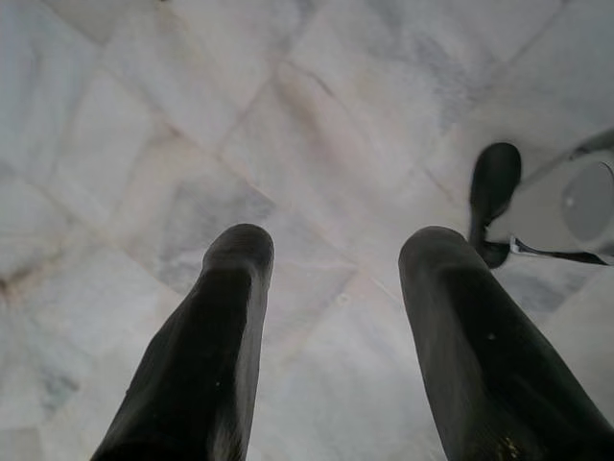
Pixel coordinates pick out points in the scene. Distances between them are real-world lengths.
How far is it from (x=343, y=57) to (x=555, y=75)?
30.8 cm

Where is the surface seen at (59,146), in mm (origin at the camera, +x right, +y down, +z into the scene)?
(-453, -160, 688)

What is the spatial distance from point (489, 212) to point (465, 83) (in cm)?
19.6

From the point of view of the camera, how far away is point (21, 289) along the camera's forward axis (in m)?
0.75

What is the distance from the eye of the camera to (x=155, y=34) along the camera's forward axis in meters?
0.62

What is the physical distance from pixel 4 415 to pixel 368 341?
0.79 meters

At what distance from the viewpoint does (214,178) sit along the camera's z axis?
2.127 ft

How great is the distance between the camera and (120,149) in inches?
26.29

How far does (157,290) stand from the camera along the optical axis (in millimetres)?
699

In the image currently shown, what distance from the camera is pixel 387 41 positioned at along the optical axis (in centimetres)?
57.3

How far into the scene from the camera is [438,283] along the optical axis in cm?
7.6

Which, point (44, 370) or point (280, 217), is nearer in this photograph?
point (280, 217)

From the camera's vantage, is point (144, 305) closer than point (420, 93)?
No

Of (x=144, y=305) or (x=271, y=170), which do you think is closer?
(x=271, y=170)

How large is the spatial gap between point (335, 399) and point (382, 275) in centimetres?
23.8

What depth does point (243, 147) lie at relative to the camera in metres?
0.63

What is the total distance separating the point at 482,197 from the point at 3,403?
1.02 meters

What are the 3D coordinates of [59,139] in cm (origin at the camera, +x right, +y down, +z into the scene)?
(-45.0, -17.1, 68.5)

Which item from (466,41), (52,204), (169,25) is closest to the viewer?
(466,41)

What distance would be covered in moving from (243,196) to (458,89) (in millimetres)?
374

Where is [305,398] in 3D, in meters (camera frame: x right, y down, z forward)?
(-0.005, 0.291, 0.682)

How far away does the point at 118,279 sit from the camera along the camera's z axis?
0.71m

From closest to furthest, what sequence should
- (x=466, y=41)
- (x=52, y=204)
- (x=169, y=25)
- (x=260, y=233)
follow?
1. (x=260, y=233)
2. (x=466, y=41)
3. (x=169, y=25)
4. (x=52, y=204)
